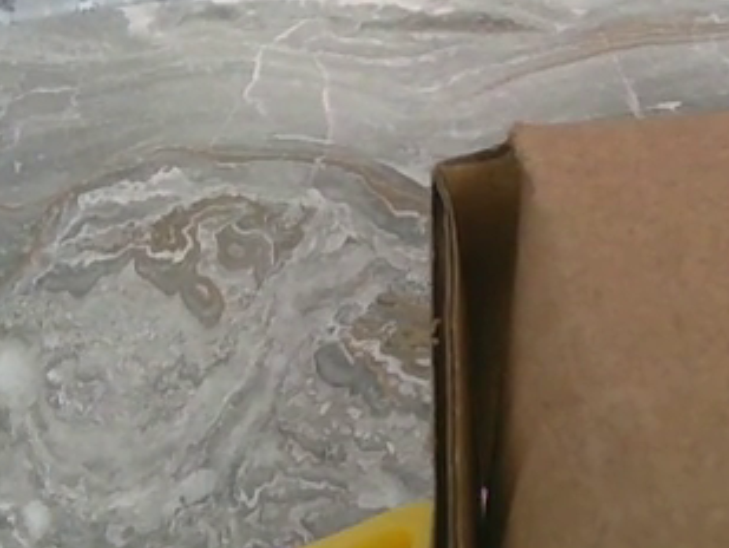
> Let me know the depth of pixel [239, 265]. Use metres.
0.289m
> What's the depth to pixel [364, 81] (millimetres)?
334mm
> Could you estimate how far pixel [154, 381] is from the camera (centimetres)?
26.8cm
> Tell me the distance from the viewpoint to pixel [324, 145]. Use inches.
12.5in
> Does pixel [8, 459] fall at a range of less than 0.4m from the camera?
Yes
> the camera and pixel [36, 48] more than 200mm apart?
Yes
